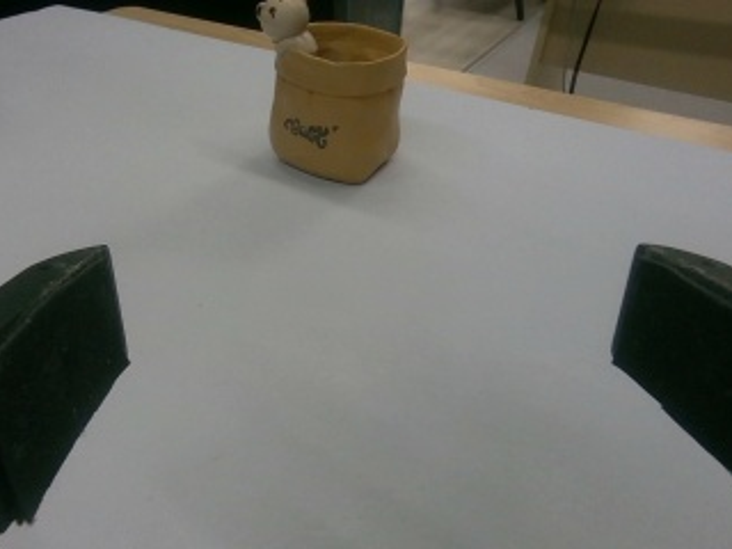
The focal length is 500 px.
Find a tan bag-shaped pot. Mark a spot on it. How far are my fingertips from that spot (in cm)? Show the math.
Where the fingertips would meet: pixel (372, 303), depth ≈ 11.2 cm
Tan bag-shaped pot: pixel (337, 104), depth ≈ 28.5 cm
Ahead = object depth - fingertip depth = 28.5 - 11.2 = 17.3 cm
Right of the fingertips ≈ -0.6 cm
Down from the fingertips ≈ -10.4 cm
Straight-line distance = √(ahead² + right² + down²) = √(17.3² + (-0.6)² + (-10.4)²) = 20.2 cm
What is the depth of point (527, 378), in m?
0.20
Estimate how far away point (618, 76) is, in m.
1.40
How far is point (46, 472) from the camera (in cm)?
6.7
